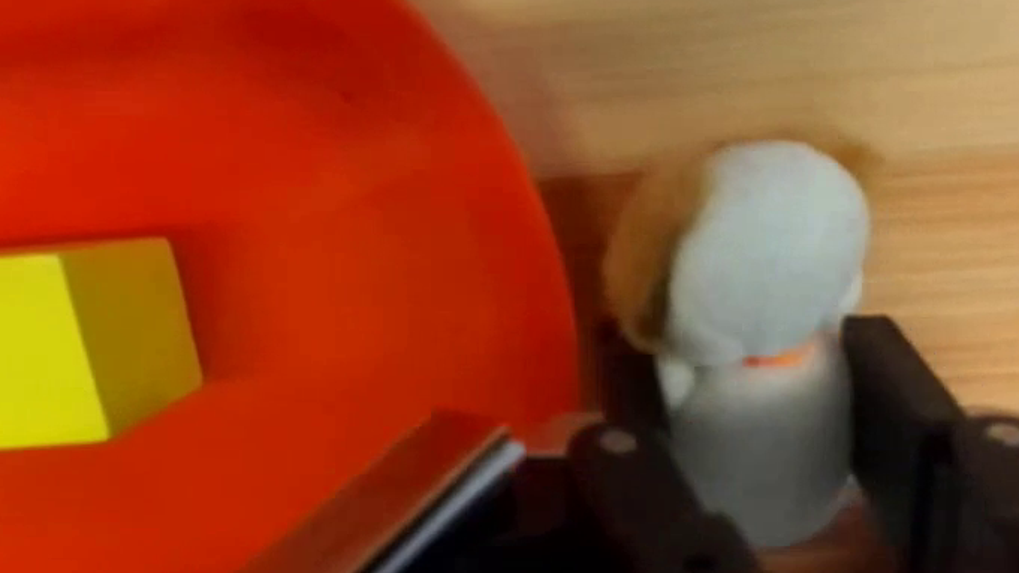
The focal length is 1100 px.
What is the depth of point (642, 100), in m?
0.18
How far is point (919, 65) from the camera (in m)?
0.17
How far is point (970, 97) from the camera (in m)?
0.18
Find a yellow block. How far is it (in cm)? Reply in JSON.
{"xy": [18, 347], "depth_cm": 14.8}
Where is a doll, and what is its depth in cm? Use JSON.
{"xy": [736, 243], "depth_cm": 15.6}
